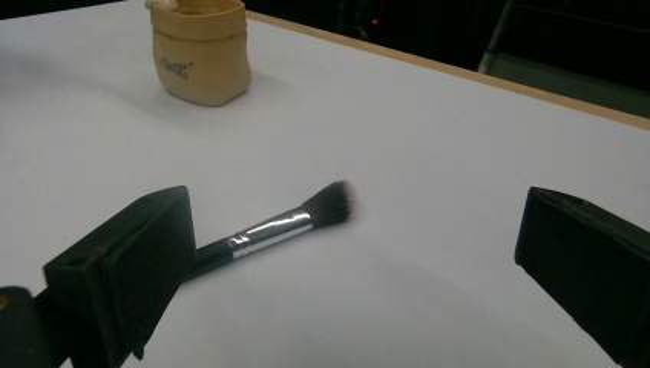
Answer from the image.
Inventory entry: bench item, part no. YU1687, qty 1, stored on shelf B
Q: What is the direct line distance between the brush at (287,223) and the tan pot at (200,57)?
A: approx. 169 mm
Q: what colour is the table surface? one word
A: White
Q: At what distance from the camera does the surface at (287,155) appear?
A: approx. 249 mm
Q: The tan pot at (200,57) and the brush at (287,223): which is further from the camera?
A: the tan pot
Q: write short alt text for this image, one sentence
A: A makeup-style brush lies between two dark gripper fingers on a white table, with a tan pot behind it.
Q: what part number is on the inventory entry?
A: YU1687
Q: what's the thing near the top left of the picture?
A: It's a small tan pot shaped like a sack, with dark writing on its front.
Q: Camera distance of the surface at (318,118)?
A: approx. 294 mm
